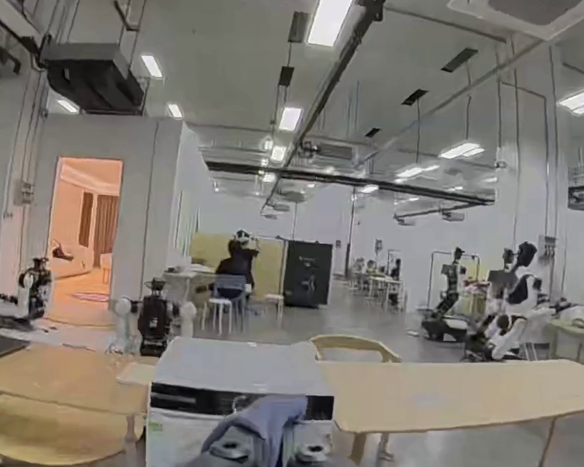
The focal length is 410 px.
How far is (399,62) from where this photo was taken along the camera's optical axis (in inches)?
302.29

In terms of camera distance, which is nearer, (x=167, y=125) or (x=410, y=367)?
(x=410, y=367)

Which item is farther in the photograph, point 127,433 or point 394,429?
point 127,433

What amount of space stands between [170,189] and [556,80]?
22.189 feet

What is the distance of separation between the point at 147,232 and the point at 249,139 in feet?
11.931

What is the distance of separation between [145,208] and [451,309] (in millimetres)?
5027

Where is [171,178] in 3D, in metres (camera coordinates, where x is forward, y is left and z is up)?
(5.986, 1.812, 0.848)

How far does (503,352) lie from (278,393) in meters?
3.408

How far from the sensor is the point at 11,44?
4.693 meters

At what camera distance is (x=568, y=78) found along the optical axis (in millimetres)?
6242

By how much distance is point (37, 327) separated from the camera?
3.281 metres

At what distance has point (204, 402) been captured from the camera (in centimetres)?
114.1

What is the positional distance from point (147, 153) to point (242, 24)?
9.807 feet

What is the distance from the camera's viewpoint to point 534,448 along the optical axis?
2.399 meters

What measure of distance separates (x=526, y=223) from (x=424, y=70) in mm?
3936

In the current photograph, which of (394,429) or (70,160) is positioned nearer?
(394,429)

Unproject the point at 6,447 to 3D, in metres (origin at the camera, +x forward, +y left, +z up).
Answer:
(1.141, 1.064, -0.800)

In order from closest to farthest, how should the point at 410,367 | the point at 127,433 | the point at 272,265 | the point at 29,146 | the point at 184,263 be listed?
the point at 127,433, the point at 410,367, the point at 29,146, the point at 184,263, the point at 272,265

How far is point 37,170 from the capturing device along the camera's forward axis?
5572 mm

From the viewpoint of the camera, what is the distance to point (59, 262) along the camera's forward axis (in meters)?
5.841

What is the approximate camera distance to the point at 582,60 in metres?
5.901

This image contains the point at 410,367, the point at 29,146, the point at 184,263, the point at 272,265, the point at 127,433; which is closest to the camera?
the point at 127,433

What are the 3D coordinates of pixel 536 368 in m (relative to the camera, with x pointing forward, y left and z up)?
(1.976, -1.388, -0.747)
